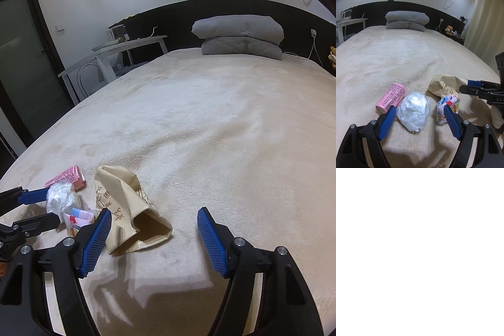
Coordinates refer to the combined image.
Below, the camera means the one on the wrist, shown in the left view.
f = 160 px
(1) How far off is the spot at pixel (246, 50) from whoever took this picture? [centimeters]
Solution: Approximately 76.6 centimeters
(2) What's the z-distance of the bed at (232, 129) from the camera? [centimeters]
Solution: Approximately 21.2 centimeters
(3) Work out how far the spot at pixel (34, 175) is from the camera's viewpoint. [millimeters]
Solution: Approximately 263 millimeters
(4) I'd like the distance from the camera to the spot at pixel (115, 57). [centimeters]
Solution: Approximately 147.6 centimeters
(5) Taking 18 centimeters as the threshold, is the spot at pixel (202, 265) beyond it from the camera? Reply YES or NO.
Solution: NO
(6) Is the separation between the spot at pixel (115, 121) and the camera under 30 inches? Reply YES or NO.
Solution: YES
